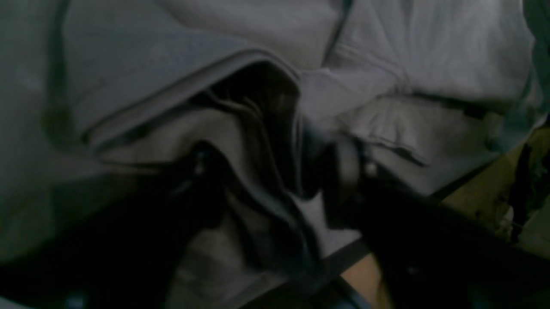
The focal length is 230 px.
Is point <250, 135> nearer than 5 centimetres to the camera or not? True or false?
false
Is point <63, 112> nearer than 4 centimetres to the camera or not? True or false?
false
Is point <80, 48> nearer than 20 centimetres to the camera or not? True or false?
true
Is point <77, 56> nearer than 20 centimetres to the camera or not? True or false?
true
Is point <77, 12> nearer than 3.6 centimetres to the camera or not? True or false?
false
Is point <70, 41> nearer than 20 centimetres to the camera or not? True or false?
true
